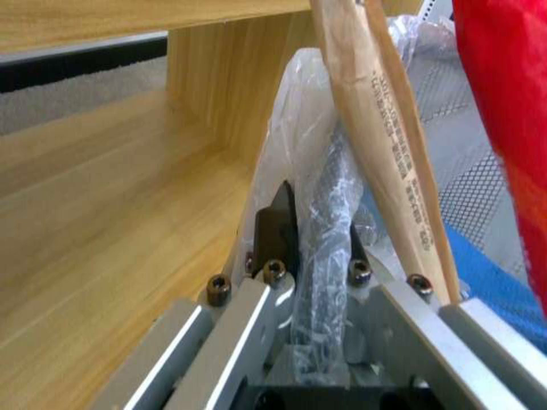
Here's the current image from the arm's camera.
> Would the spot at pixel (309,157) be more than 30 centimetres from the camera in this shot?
no
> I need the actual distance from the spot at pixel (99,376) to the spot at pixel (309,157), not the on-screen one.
roughly 32.4 centimetres
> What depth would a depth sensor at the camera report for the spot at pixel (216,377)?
roughly 6.5 centimetres
